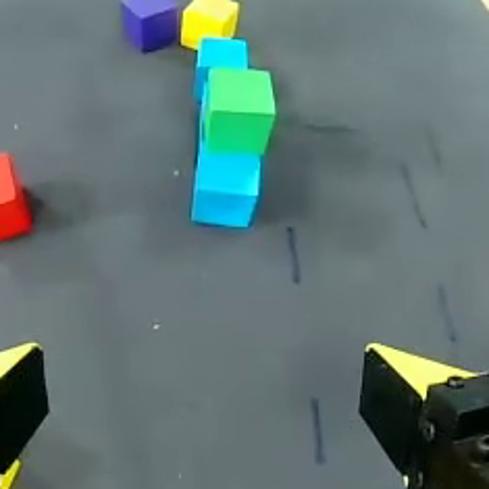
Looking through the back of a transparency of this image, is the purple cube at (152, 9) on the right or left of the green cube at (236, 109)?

right

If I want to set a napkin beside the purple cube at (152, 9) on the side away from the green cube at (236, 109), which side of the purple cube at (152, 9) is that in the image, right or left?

left

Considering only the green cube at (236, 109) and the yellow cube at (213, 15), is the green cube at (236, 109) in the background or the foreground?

the foreground

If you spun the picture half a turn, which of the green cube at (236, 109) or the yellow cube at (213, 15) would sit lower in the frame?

the yellow cube

